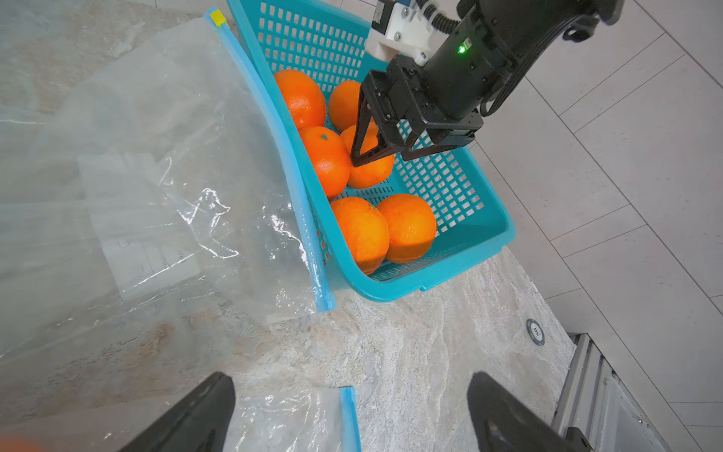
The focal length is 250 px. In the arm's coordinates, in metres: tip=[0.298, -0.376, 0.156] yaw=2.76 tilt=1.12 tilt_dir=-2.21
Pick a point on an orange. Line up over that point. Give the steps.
Orange: pixel (371, 173)
Where the gripper would land: (271, 395)
Error right in the picture ≈ 0.066 m
Error up in the picture ≈ 0.208 m
Picture right, in the arm's axes = (cos(yaw), sin(yaw)) = (cos(2.76), sin(2.76)) = (-0.928, 0.372)
Picture up, in the arm's axes = (-sin(yaw), cos(yaw)) = (-0.372, -0.928)
Move = error right × picture right + error up × picture up = 0.066 × (-0.928, 0.372) + 0.208 × (-0.372, -0.928) = (-0.139, -0.168) m
Goal = tip + move = (0.298, -0.376) + (-0.139, -0.168) = (0.159, -0.544) m
Length of the move = √((-0.139)² + (-0.168)²) = 0.218 m
Lined up already (within 0.02 m)? 0.218 ≥ 0.02, so no
